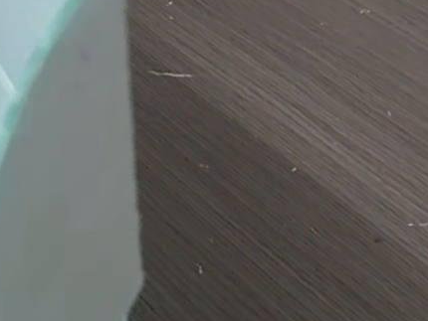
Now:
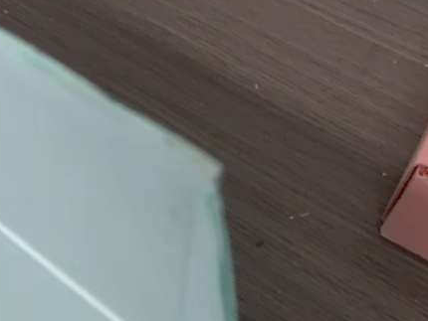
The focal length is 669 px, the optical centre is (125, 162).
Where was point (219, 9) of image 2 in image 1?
[362, 47]
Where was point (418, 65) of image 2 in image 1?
out of view
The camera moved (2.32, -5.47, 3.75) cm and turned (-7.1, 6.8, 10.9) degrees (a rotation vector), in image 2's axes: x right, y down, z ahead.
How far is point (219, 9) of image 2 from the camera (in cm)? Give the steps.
In image 1: (362, 47)
Lens distortion: small, but non-square pixels can throw off triangulation
Depth ~ 34.0 cm
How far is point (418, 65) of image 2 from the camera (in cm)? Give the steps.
In image 1: out of view, so can't triangulate
Depth ~ 31.7 cm
